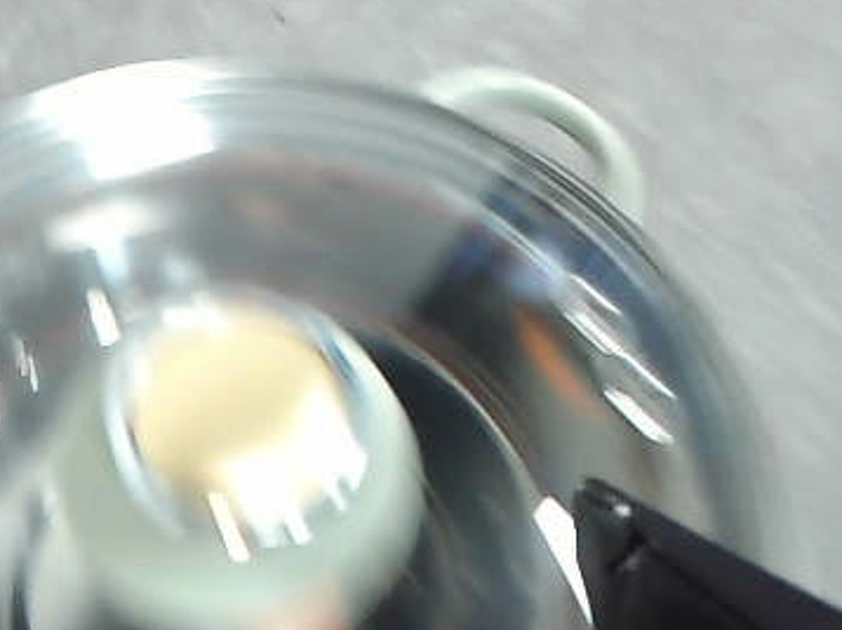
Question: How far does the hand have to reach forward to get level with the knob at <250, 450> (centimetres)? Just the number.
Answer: 4.8

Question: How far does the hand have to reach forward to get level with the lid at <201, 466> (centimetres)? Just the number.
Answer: 4.6

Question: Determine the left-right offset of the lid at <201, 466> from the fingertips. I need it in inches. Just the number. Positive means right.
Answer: -0.4

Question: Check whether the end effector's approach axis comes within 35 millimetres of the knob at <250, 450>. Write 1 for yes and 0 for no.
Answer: 1

